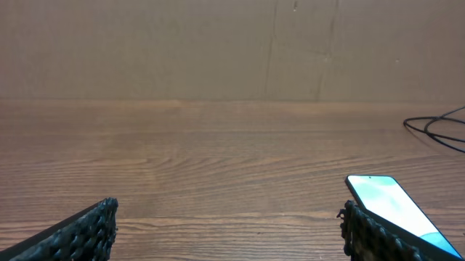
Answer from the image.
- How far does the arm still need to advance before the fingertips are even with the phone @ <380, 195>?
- 186 mm.
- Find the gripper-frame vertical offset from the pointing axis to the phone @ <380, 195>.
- 154 mm down.
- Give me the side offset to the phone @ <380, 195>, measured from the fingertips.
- 208 mm right.
